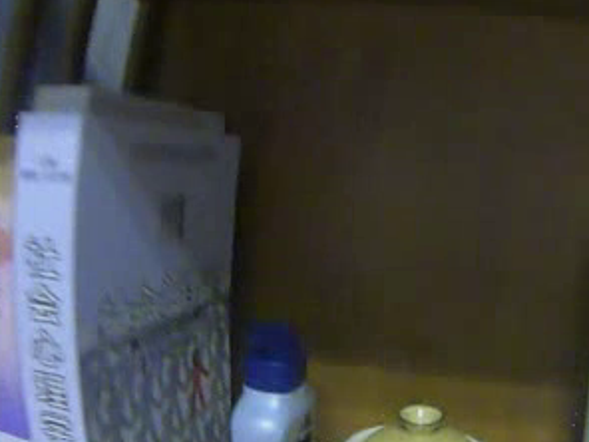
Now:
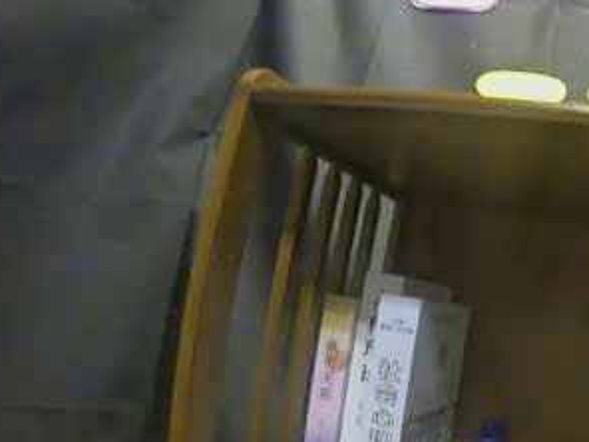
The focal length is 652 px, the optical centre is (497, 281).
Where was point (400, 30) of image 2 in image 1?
out of view
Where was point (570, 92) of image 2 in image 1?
out of view
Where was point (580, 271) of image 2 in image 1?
[416, 78]
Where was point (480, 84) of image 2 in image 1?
out of view
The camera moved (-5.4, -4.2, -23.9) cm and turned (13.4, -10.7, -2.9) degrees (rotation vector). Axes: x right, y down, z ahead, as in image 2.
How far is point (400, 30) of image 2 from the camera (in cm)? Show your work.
Match in image 1: out of view, so can't triangulate
Depth ≈ 121.8 cm
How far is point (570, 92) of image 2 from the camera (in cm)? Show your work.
Match in image 1: out of view, so can't triangulate
Depth ≈ 120.3 cm
